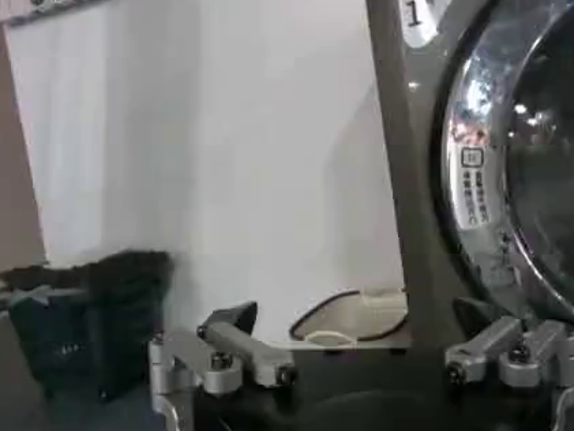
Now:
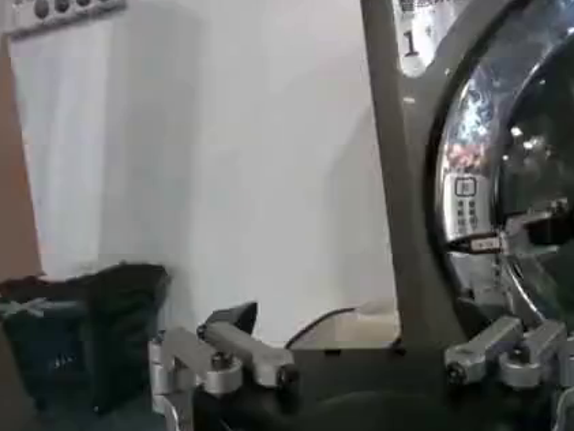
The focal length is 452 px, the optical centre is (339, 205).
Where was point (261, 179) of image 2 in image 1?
[262, 164]
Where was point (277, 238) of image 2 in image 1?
[280, 223]
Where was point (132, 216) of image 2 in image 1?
[135, 203]
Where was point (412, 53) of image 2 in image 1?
[415, 23]
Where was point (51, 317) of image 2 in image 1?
[56, 304]
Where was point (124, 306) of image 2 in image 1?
[129, 293]
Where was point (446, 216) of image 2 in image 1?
[453, 193]
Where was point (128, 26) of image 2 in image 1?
[125, 11]
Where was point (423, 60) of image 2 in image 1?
[427, 30]
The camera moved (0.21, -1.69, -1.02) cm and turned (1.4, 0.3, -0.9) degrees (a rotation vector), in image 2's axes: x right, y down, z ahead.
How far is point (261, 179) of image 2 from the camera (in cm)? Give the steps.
In image 1: (262, 164)
Lens distortion: small
With the camera's turn undone = (262, 164) rotated by (-1.4, -0.3, 0.9) degrees = (260, 174)
Disparity in y = 174 - 179 = -5 px, too small to triangulate
Depth by eye ~ 154.7 cm
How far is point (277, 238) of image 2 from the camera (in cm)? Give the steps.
In image 1: (280, 223)
Lens distortion: small
With the camera's turn undone = (280, 223) rotated by (-1.4, -0.3, 0.9) degrees = (277, 233)
Disparity in y = 233 - 238 = -5 px, too small to triangulate
Depth by eye ~ 155.5 cm
